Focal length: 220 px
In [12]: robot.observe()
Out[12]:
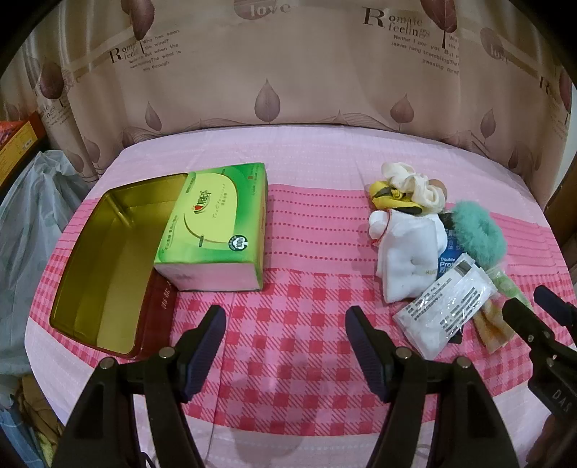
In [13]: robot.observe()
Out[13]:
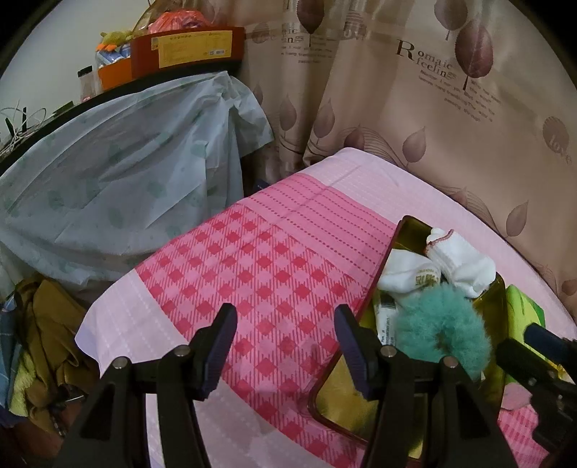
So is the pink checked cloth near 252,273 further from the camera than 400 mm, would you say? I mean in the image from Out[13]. no
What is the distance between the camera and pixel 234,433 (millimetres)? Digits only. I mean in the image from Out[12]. 133
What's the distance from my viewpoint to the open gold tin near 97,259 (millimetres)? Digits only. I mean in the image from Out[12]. 241
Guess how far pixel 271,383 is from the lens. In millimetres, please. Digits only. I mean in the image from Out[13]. 147
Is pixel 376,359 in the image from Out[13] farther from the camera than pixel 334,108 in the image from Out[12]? no
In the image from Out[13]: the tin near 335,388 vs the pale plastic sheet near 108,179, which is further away pale plastic sheet
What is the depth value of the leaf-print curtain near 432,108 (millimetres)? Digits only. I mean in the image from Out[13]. 298
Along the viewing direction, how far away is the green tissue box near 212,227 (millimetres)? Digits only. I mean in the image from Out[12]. 179
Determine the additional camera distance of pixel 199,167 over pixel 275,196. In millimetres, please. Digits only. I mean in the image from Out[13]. 255
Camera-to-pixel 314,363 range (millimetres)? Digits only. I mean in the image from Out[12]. 167
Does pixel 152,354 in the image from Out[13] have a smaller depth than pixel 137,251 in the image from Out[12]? yes
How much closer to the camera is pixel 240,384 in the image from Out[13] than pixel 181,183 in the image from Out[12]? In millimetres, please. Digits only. 118
